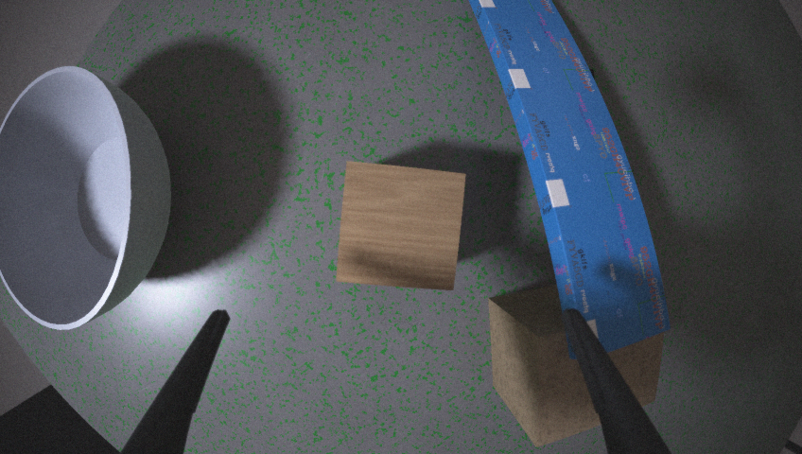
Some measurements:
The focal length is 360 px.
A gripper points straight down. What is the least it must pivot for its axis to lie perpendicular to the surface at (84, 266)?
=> Roughly 55°
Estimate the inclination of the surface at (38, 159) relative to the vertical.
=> Roughly 17°
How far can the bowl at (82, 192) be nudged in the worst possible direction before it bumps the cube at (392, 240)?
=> Roughly 8.4 centimetres
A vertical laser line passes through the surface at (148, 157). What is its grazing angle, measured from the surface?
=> Roughly 4°
